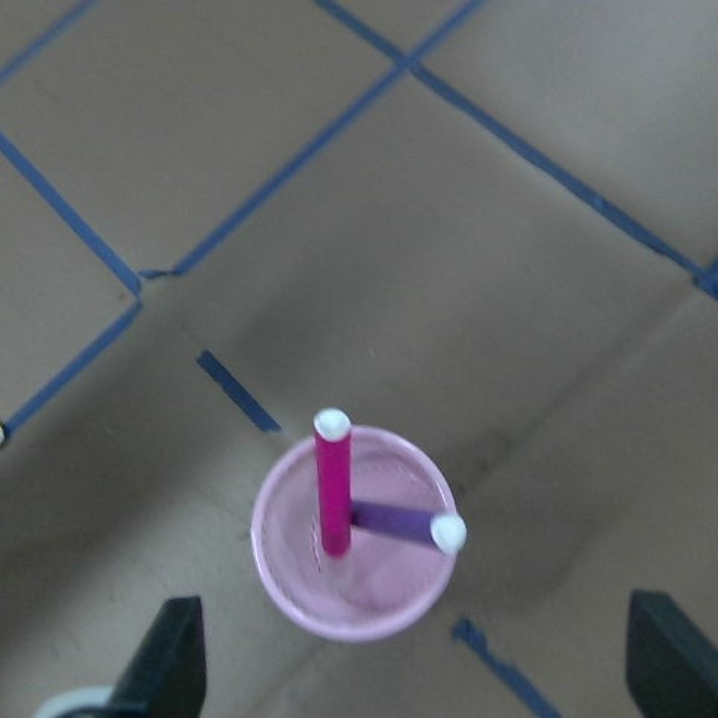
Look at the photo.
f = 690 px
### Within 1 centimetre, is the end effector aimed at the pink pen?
No.

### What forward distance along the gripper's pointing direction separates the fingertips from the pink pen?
13.0 centimetres.

